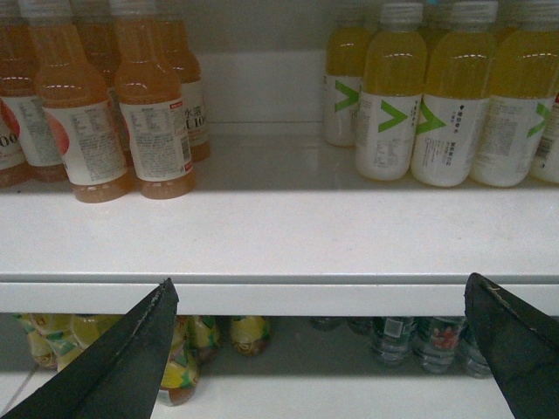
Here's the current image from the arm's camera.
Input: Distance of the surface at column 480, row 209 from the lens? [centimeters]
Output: 36.4 centimeters
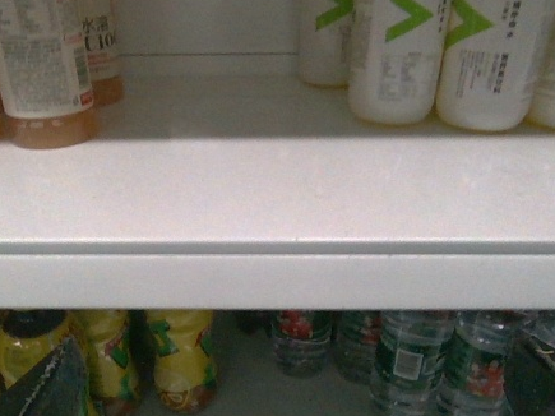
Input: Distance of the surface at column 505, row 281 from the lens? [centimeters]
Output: 26.1 centimeters
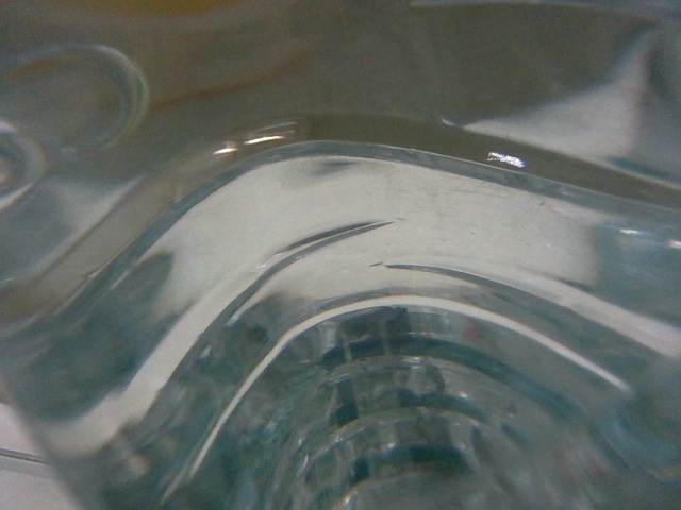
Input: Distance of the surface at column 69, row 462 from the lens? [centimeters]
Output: 16.4 centimeters
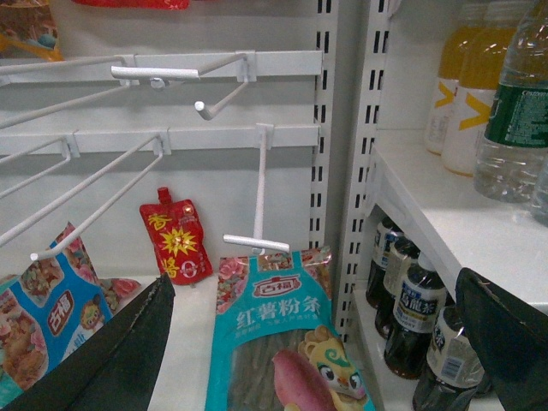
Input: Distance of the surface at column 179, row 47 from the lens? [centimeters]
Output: 43.9 centimeters
